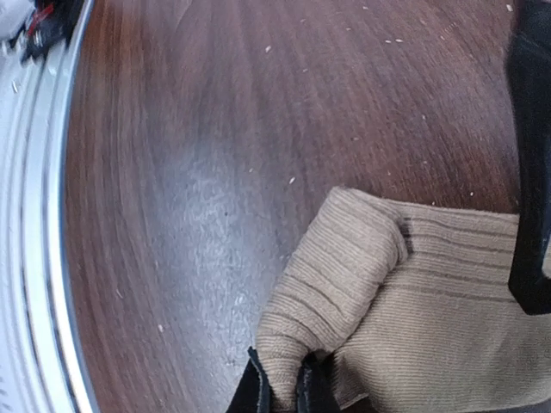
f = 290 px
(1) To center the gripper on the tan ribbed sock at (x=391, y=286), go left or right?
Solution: Right
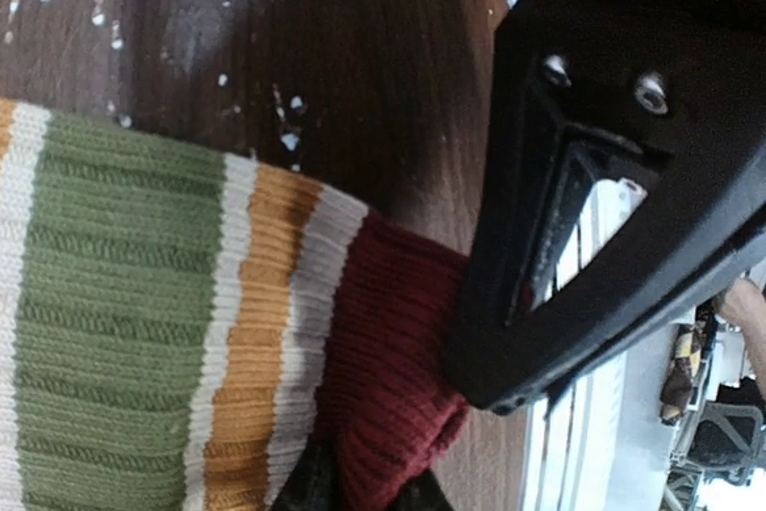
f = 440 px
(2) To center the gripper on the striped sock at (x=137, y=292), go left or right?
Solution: Left
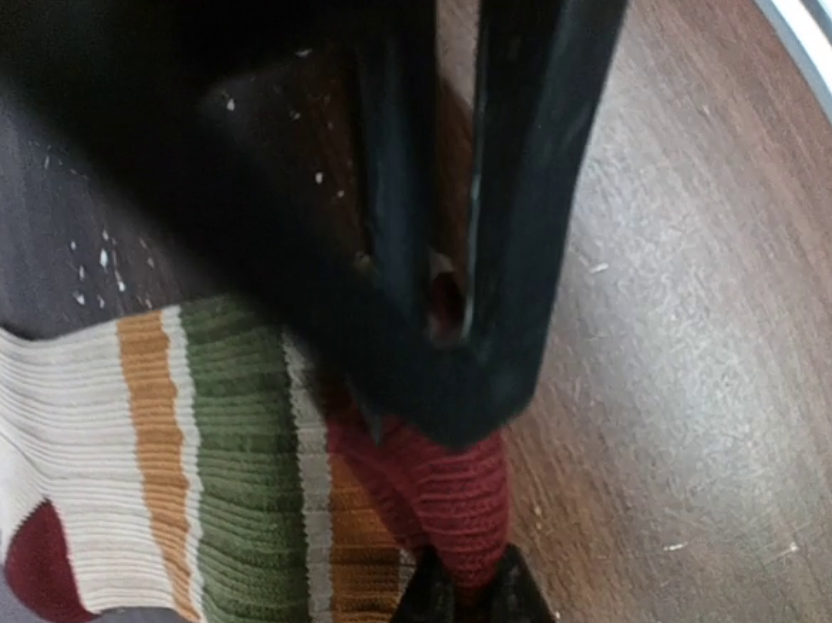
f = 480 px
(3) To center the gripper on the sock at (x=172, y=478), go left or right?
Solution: Left
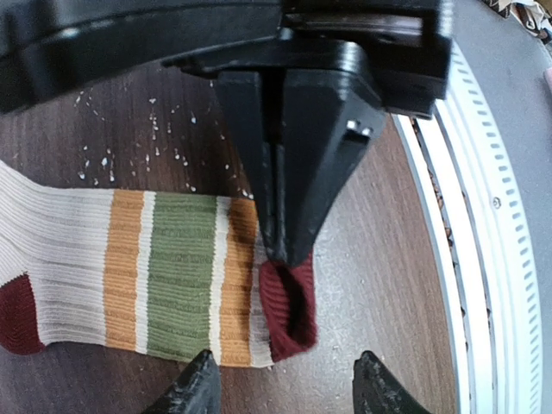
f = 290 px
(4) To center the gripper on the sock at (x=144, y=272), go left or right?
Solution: Left
